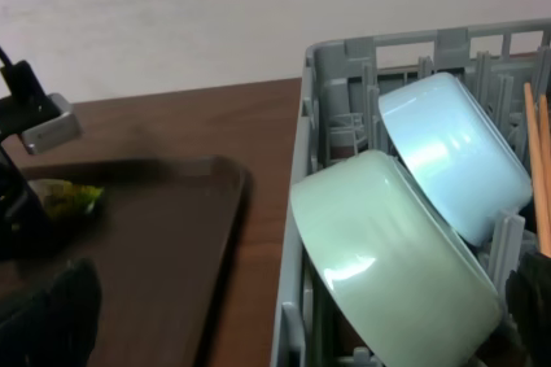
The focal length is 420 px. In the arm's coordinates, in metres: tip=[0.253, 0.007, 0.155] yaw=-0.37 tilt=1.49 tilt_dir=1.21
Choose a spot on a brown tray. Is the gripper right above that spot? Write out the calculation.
Brown tray: pixel (156, 244)
Where the gripper would land: below the image
Gap right in the image ≈ -0.145 m
Gap up in the image ≈ 0.196 m
Image right, in the arm's axes = (cos(yaw), sin(yaw)) = (cos(-0.37), sin(-0.37)) = (0.932, -0.362)
Image up, in the arm's axes = (-sin(yaw), cos(yaw)) = (0.362, 0.932)
Move = gap right × image right + gap up × image up = -0.145 × (0.932, -0.362) + 0.196 × (0.362, 0.932) = (-0.064, 0.235) m
Target = tip + move = (0.253, 0.007) + (-0.064, 0.235) = (0.189, 0.242) m
Length of the move = √((-0.064)² + 0.235²) = 0.244 m
Lined up (within 0.02 m)? 0.244 ≥ 0.02, so no
